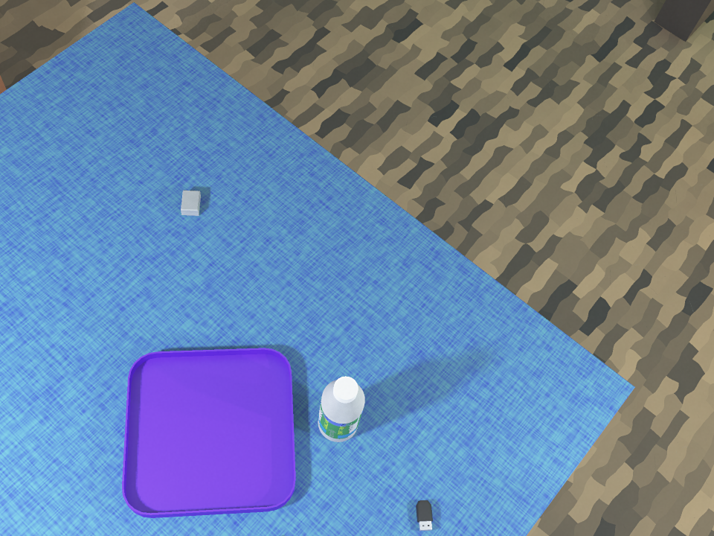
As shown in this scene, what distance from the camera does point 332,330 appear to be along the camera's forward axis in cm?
122.3

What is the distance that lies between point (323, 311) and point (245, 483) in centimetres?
27.2

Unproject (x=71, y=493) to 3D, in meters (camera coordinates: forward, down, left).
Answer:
(1.085, 0.290, 0.368)

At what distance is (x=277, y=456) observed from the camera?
44.37 inches

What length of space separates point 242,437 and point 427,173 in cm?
140.4

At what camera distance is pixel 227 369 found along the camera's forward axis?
117.7 cm

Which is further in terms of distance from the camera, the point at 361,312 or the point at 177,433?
the point at 361,312

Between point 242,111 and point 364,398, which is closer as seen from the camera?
point 364,398

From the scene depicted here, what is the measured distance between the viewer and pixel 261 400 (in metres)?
1.16

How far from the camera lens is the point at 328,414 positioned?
1.06 metres

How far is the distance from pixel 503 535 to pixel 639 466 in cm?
107.6

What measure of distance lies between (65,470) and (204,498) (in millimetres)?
185

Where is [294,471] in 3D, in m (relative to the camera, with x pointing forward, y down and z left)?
(1.103, 0.267, 0.082)

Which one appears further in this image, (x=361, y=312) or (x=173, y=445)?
(x=361, y=312)

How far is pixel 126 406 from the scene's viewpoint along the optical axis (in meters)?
1.12

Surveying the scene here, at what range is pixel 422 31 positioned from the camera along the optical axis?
104.17 inches

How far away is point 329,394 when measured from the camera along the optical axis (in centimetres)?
105.6
